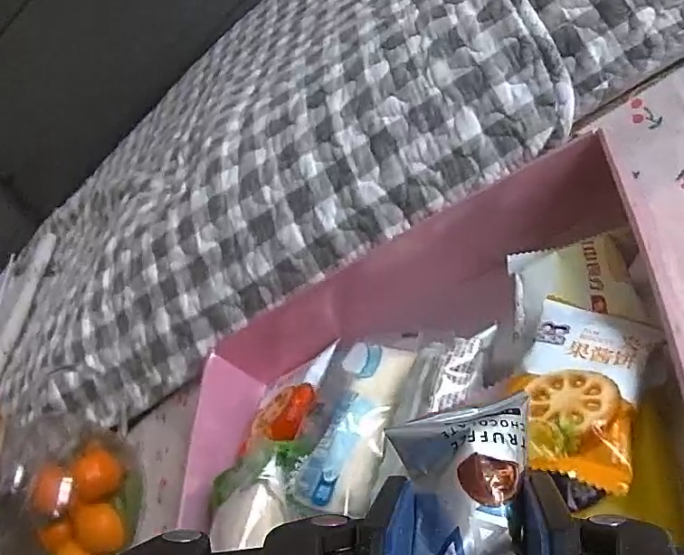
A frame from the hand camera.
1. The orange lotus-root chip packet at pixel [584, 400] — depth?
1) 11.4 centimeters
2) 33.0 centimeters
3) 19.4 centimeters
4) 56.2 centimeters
3) 19.4 centimeters
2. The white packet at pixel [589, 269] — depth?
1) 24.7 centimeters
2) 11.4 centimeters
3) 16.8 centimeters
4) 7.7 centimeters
1) 24.7 centimeters
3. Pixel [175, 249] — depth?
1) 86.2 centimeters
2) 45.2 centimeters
2) 45.2 centimeters
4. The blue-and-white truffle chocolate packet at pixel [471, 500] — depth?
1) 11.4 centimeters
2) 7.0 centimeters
1) 11.4 centimeters
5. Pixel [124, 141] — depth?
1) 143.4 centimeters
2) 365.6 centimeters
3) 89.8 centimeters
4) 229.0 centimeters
3) 89.8 centimeters
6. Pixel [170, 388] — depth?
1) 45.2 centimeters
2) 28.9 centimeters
1) 45.2 centimeters
